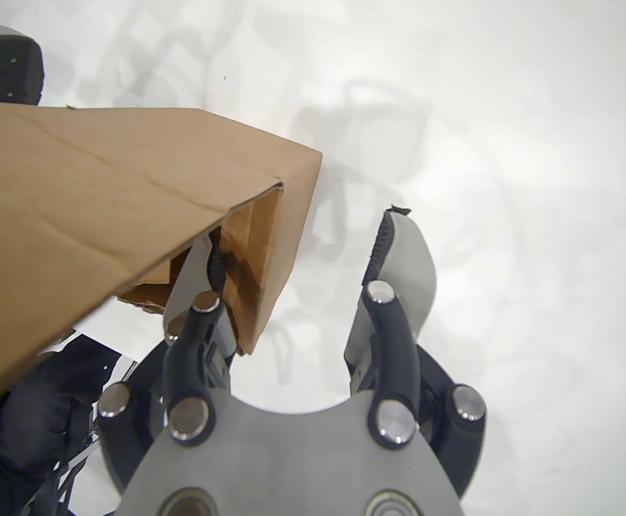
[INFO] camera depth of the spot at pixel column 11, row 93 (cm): 11
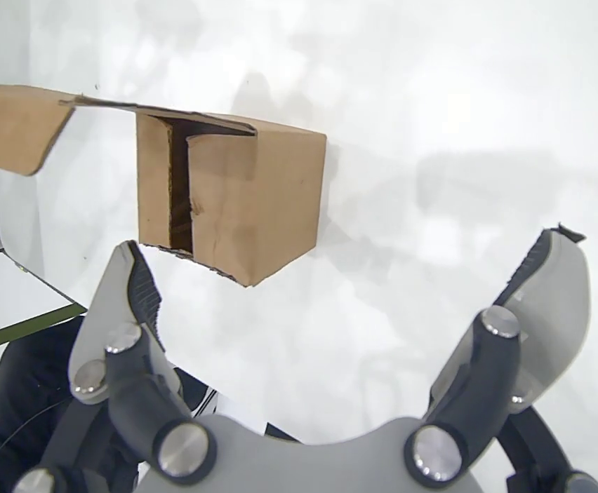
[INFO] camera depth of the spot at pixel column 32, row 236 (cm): 43
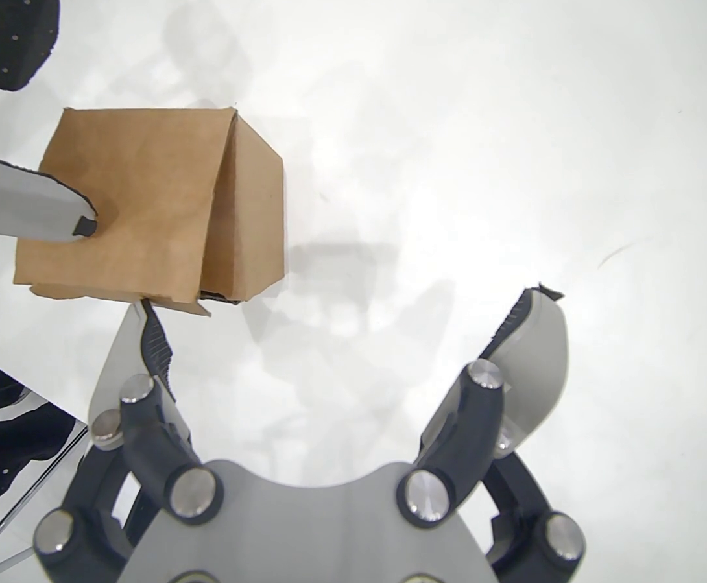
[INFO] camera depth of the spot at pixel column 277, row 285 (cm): 21
